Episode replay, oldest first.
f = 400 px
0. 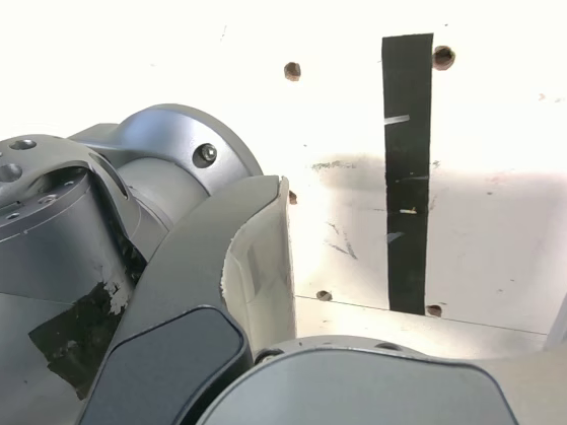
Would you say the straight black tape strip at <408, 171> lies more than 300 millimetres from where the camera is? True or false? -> False
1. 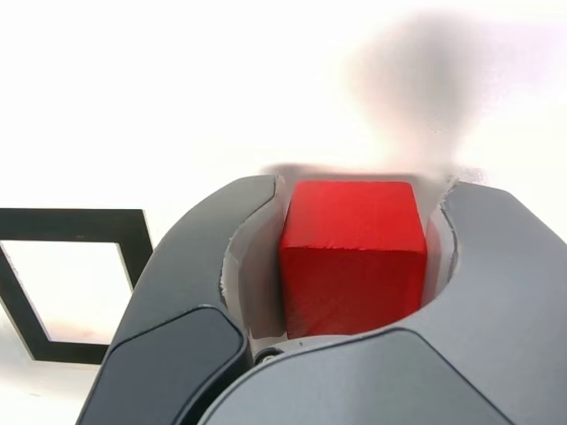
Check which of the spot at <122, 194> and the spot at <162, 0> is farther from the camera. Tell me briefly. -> Probably the spot at <122, 194>.
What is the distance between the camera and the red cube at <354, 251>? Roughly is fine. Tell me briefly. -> 110 millimetres from the camera.
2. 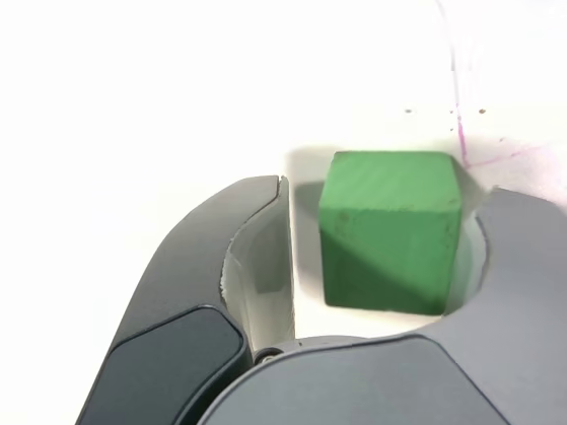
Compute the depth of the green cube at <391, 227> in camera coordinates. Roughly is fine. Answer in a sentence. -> That's 112 millimetres.
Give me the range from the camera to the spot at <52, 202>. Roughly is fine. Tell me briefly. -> About 200 millimetres.
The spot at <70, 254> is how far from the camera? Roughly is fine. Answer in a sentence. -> The spot at <70, 254> sits about 219 millimetres away.
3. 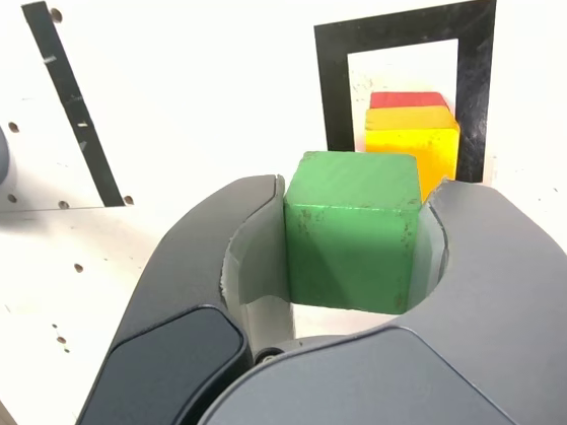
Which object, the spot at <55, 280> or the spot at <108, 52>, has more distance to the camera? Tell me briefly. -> the spot at <55, 280>
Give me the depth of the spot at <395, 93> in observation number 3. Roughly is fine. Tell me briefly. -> Looks like 234 millimetres.
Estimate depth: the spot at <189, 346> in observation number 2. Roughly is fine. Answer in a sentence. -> The depth is 68 millimetres.
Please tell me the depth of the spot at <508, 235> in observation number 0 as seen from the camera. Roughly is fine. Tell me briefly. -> 186 millimetres from the camera.
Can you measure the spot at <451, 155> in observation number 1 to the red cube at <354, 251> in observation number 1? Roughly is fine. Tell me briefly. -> roughly 63 millimetres
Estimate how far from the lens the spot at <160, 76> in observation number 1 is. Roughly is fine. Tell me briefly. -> Around 142 millimetres.
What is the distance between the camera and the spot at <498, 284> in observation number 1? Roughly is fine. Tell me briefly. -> About 69 millimetres from the camera.
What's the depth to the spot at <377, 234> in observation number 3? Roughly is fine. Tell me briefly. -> Estimated at 109 millimetres.
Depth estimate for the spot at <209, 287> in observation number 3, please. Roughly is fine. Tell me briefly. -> About 79 millimetres from the camera.
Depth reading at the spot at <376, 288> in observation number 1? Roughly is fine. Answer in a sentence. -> I'd say 114 millimetres.
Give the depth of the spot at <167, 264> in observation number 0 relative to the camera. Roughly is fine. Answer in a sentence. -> It's 86 millimetres away.
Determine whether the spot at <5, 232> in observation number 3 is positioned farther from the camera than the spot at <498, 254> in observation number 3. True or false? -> True
